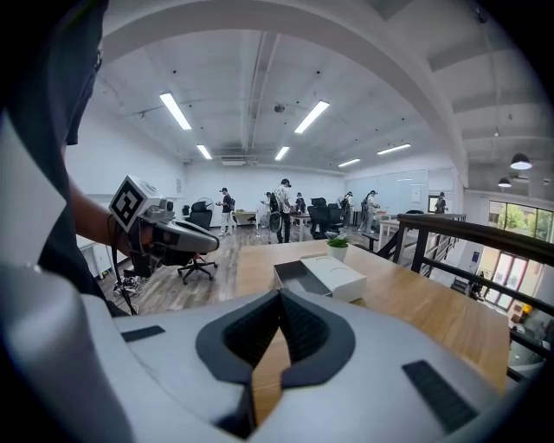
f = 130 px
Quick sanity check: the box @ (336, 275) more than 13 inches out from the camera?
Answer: Yes
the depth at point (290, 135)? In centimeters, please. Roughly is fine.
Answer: Approximately 407 centimeters.
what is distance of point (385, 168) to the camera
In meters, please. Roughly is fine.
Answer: Roughly 4.05 meters from the viewpoint.
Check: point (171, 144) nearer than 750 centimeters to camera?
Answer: Yes
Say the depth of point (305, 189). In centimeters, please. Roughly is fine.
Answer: That's 597 centimeters.
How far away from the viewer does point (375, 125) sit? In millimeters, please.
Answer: Its depth is about 3052 millimeters.
